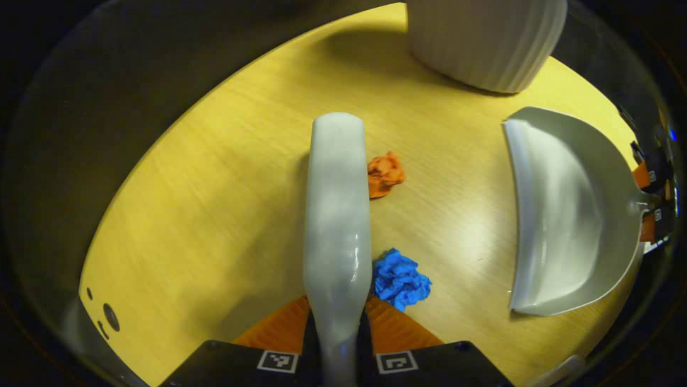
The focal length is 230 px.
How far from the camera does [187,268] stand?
0.538 ft

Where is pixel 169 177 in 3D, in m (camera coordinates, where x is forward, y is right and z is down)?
(0.206, -0.203, -0.021)

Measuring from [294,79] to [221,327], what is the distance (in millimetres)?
312

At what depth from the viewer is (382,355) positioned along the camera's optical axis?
2.65 inches

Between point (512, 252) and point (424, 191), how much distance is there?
10.0 cm

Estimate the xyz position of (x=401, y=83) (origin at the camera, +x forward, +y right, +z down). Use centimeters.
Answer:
(22.4, 6.7, -14.1)

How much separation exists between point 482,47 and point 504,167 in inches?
5.55

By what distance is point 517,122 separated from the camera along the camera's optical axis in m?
0.184

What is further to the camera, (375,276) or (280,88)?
(280,88)

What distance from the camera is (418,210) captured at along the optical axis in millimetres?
168

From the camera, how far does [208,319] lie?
144 mm

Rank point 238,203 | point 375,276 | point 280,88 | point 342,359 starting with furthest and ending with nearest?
point 280,88 → point 238,203 → point 375,276 → point 342,359

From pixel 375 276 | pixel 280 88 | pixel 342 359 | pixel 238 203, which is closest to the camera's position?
pixel 342 359

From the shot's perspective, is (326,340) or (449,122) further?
(449,122)

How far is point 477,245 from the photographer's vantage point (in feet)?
0.499

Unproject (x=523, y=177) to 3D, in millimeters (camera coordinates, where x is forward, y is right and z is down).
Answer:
(163, 170, -17)

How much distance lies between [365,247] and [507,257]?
0.425 ft

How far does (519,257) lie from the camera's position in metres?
0.140

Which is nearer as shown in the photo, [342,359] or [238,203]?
[342,359]

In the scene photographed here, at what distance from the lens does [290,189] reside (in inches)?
7.30

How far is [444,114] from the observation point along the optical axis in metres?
0.202

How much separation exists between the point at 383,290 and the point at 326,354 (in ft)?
0.202

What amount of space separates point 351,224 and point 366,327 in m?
0.063
